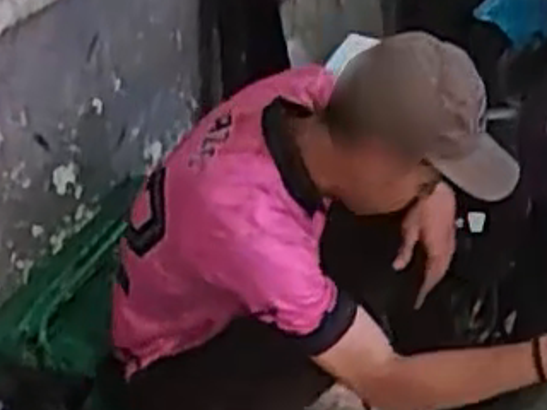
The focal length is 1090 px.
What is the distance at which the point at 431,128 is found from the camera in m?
1.315

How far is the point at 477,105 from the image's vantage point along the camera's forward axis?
1328 millimetres

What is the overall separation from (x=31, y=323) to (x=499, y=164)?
859mm

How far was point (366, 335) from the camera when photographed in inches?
58.43

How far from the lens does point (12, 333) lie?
186.4 cm

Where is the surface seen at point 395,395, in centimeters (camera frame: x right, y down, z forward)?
(16.9, 26.1, 149.9)

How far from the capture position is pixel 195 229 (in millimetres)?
1465

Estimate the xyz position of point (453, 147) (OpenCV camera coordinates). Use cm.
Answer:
(22.4, -7.1, 133.0)

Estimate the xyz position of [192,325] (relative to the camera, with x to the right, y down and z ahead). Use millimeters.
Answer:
(-116, 175, 1628)

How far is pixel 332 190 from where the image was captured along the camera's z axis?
1527 millimetres

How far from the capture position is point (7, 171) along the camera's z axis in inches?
74.76

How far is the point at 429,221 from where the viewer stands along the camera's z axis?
5.013 ft

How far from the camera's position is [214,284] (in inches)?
59.66

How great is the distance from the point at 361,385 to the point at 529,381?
23.1cm
